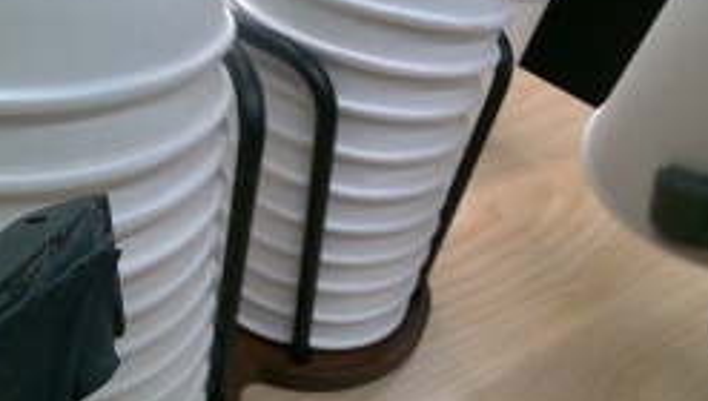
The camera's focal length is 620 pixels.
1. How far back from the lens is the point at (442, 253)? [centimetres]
roughly 31.8 cm
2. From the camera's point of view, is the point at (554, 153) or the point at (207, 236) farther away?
the point at (554, 153)
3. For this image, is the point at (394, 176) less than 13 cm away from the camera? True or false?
false
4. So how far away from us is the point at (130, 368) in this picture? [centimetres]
roughly 15.1 cm
